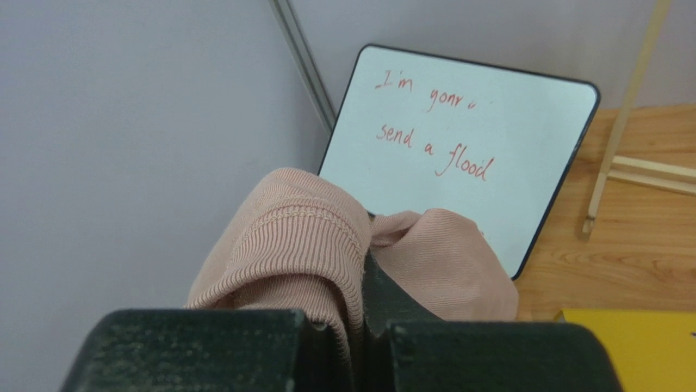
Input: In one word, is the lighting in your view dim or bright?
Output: Dim
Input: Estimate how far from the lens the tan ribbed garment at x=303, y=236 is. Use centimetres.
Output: 8.6
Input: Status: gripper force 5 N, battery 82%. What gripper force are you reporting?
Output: My gripper force is 5 N.
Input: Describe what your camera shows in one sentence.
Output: A pinkish-tan ribbed cloth is bunched up at the dark gripper, in front of a whiteboard with red handwriting, with a wooden surface, a pale wooden frame and something yellow on the right.
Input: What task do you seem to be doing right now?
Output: Handling a piece of fabric
